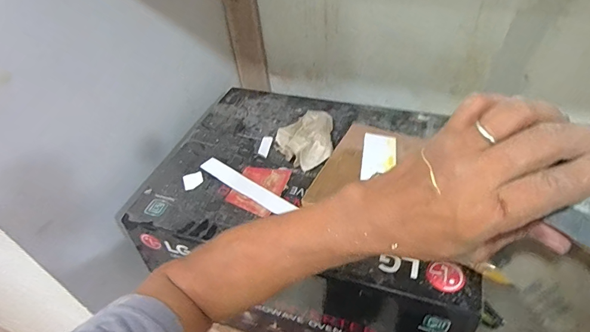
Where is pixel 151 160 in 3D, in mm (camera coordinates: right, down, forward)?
(-287, -11, 770)

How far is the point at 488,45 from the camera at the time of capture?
760 millimetres

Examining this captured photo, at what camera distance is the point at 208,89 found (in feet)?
2.928

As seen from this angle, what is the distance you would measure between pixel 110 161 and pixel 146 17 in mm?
271

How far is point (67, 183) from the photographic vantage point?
65.4 cm

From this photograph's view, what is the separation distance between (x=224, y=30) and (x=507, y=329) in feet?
2.852

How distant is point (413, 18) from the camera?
0.793 meters

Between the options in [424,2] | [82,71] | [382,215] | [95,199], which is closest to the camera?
[382,215]

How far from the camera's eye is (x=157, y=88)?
2.524ft

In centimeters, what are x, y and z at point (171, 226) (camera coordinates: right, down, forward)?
(-19.1, 9.4, 59.9)

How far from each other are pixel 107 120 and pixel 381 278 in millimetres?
517

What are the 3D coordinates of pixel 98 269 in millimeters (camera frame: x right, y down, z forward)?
(-357, 189, 702)

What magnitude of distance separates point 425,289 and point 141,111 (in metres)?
0.583

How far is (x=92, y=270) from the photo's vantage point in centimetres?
69.5

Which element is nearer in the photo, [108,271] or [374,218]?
[374,218]

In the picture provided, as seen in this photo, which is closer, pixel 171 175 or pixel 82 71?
pixel 82 71

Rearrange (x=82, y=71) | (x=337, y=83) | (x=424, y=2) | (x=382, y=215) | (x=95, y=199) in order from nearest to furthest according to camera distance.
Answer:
(x=382, y=215)
(x=82, y=71)
(x=95, y=199)
(x=424, y=2)
(x=337, y=83)

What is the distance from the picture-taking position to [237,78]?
993 millimetres

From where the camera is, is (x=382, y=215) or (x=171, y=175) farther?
(x=171, y=175)

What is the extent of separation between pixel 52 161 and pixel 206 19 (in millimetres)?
431

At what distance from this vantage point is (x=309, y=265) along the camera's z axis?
325mm

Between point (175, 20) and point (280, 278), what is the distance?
62.1cm

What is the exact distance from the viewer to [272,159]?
0.706 m
